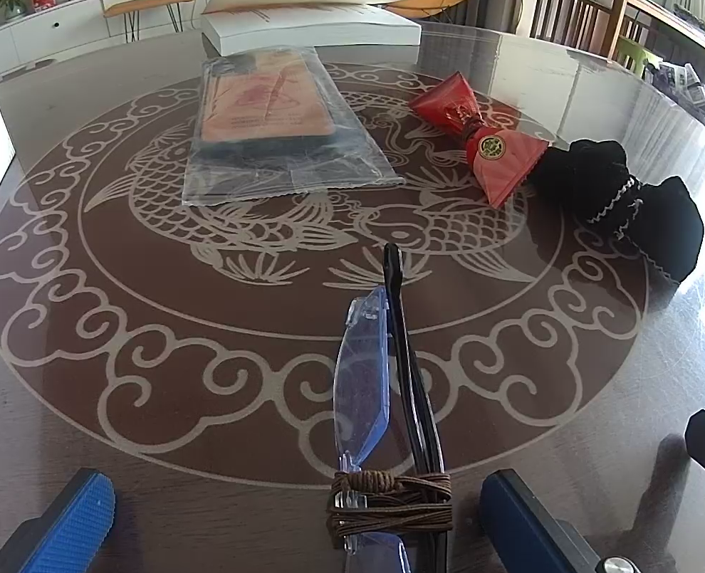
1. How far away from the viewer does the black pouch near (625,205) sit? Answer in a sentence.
The estimated depth of the black pouch near (625,205) from the camera is 187 mm.
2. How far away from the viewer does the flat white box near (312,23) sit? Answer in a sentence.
The estimated depth of the flat white box near (312,23) from the camera is 366 mm.
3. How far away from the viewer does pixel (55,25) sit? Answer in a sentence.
The estimated depth of pixel (55,25) from the camera is 1841 mm.
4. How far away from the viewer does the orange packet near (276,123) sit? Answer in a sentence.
The estimated depth of the orange packet near (276,123) from the camera is 224 mm.
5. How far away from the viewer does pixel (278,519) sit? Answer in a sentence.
The estimated depth of pixel (278,519) from the camera is 102 mm.
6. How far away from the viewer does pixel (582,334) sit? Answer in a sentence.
The estimated depth of pixel (582,334) from the camera is 160 mm.
